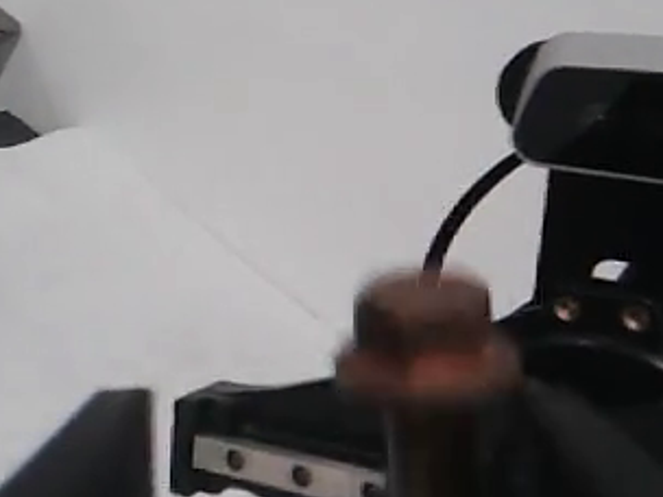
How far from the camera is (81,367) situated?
1.932 ft

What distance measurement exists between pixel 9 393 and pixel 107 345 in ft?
0.306

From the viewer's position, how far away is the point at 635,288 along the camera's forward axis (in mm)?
199

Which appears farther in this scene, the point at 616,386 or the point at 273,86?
the point at 273,86

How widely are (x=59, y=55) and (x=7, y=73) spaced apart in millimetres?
50

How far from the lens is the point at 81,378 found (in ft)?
1.906

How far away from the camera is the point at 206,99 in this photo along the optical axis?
0.807 m

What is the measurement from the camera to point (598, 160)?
0.188 meters

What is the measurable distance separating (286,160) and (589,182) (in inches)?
23.67

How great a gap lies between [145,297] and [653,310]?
535 millimetres

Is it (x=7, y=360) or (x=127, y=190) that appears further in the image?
(x=127, y=190)

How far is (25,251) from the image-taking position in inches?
25.99

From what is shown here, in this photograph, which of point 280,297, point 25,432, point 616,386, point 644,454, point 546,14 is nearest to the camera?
point 644,454

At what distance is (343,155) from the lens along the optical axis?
77.4 centimetres

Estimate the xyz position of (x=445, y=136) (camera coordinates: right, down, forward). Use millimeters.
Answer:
(79, -78, 742)

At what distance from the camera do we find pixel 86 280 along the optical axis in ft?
2.203

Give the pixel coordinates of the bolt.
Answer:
[428, 415]

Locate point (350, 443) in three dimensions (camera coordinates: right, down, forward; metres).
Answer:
(0.003, 0.033, 0.187)
